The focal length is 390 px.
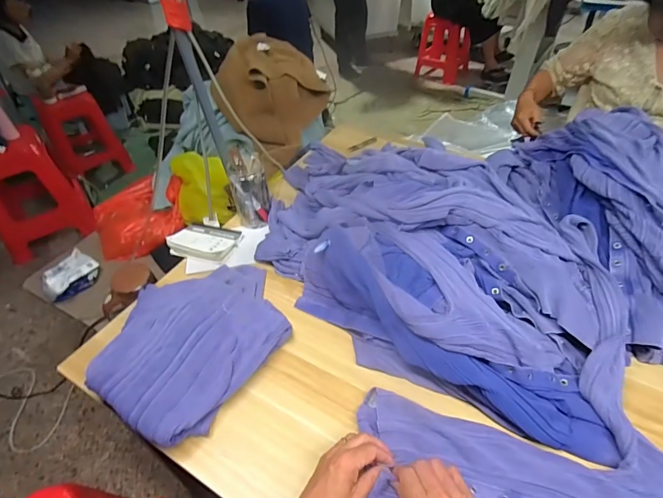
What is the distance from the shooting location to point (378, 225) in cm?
74.7

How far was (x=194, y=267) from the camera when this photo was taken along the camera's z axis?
0.83 meters

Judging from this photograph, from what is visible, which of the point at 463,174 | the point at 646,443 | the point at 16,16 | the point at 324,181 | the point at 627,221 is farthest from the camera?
the point at 16,16

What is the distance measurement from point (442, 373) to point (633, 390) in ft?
1.03

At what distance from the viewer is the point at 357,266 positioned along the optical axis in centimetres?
67.8

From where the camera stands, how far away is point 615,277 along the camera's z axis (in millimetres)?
647

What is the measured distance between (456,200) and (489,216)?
0.06 m

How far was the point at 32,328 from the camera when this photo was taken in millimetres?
1561

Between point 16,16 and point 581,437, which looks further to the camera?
point 16,16

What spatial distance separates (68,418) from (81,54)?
1.95 meters

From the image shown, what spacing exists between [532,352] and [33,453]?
148.4 cm

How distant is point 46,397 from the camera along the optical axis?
53.02 inches

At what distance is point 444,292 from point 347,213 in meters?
0.25

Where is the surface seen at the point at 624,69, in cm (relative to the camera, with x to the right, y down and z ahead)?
(78.5, -48.0, 104.1)

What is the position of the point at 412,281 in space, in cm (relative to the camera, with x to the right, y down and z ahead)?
(13.5, 5.4, 64.5)

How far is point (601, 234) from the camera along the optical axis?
0.71 m

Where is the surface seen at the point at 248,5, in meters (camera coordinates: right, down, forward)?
(-0.454, -1.333, 2.125)

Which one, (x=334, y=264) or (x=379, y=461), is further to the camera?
(x=334, y=264)

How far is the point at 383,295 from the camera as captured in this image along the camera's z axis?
0.61 m

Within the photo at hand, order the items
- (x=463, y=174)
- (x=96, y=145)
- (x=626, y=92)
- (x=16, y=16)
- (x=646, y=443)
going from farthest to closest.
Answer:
(x=96, y=145) → (x=16, y=16) → (x=626, y=92) → (x=463, y=174) → (x=646, y=443)

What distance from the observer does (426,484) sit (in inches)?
18.32

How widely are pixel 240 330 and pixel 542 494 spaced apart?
0.49 m

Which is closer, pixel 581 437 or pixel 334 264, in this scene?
pixel 581 437
